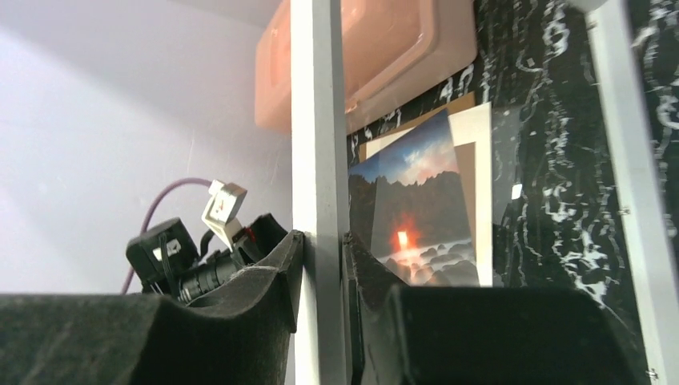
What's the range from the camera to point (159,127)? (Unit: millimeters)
716
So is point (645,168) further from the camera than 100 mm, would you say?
Yes
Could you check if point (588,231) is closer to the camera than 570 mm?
Yes
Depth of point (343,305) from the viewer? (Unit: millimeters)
134
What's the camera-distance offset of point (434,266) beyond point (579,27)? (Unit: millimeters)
166
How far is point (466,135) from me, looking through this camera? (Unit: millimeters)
501
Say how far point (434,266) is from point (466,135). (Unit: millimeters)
205
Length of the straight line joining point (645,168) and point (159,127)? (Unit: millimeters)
778
